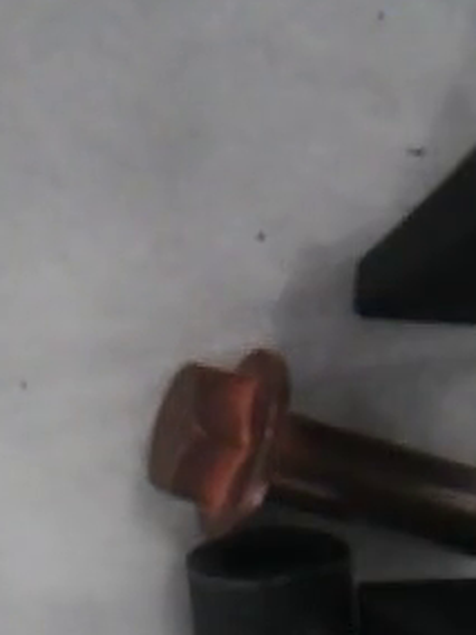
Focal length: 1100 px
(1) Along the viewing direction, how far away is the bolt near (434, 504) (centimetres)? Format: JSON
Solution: {"result_cm": 11.2}
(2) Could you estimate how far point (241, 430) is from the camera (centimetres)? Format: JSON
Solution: {"result_cm": 10.7}
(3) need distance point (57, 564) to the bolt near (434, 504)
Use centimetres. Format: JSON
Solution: {"result_cm": 4.0}
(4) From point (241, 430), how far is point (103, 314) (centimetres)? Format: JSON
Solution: {"result_cm": 2.0}
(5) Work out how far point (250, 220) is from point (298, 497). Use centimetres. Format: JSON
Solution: {"result_cm": 2.9}
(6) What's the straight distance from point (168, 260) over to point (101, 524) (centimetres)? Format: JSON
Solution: {"result_cm": 2.9}
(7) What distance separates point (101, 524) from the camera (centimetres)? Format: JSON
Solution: {"result_cm": 11.7}
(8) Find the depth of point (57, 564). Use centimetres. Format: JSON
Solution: {"result_cm": 11.6}
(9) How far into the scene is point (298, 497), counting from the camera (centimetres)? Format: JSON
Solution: {"result_cm": 11.2}
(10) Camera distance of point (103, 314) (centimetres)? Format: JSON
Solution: {"result_cm": 11.6}
